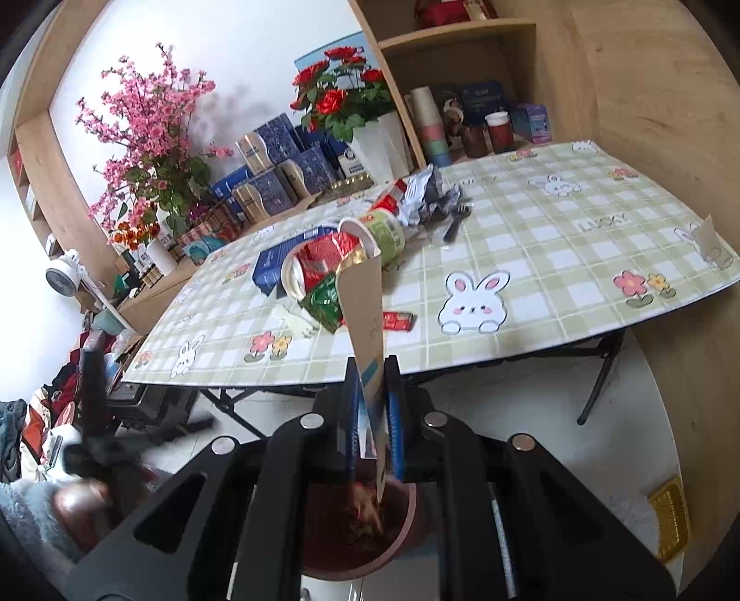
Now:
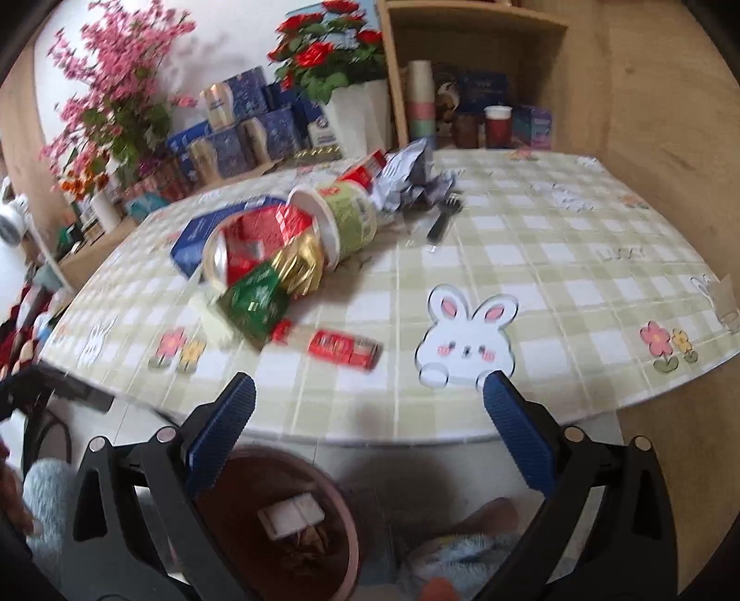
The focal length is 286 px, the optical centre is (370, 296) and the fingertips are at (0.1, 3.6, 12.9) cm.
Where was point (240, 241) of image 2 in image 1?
[309, 261]
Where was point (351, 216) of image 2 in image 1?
[385, 233]
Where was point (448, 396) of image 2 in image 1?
[460, 339]
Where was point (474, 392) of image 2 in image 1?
[477, 334]
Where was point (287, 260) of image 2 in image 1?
[345, 269]
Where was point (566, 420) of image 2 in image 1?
[546, 346]
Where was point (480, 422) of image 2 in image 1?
[482, 351]
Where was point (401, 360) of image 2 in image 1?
[429, 322]
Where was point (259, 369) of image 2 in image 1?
[334, 344]
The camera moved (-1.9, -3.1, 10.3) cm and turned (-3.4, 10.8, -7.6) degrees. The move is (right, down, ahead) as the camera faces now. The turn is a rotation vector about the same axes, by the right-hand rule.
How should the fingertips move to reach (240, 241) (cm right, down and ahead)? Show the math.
Match in image 1: (309, 261)
Lens distortion: too large to triangulate
Estimated depth ≈ 23.8 cm
Right of the camera ≈ -11.9 cm
Down from the camera ≈ -5.1 cm
Offset = (right, down, depth) − fingertips = (-11.9, -5.1, 23.8) − (0.1, 3.6, 12.9) = (-12.0, -8.7, 10.9) cm
Between the fingers? no
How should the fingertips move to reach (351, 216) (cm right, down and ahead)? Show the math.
Match in image 1: (385, 233)
Lens distortion: too large to triangulate
Estimated depth ≈ 24.0 cm
Right of the camera ≈ -1.7 cm
Down from the camera ≈ -7.0 cm
Offset = (right, down, depth) − fingertips = (-1.7, -7.0, 24.0) − (0.1, 3.6, 12.9) = (-1.8, -10.6, 11.1) cm
Between the fingers? no
